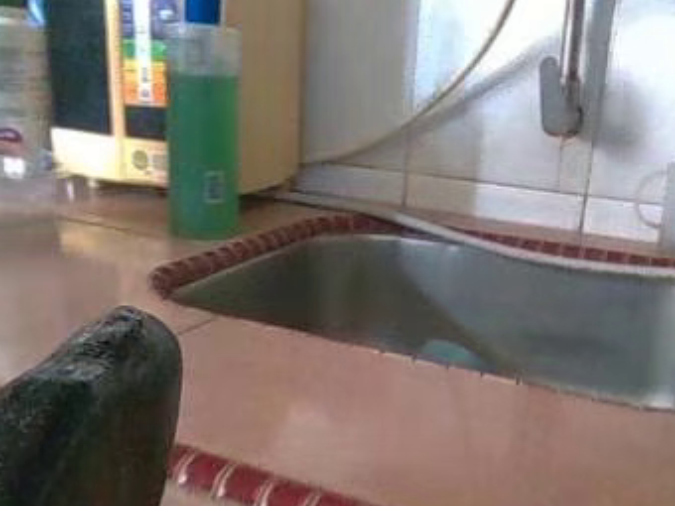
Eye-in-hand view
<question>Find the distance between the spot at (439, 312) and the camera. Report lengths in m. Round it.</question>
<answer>0.77 m</answer>
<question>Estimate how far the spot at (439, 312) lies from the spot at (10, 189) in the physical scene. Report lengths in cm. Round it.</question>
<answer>43 cm</answer>
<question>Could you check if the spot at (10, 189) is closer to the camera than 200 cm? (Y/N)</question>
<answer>Y</answer>
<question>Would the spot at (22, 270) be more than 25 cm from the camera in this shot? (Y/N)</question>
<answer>Y</answer>
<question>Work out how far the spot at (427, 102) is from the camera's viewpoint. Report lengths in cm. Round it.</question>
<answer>82 cm</answer>
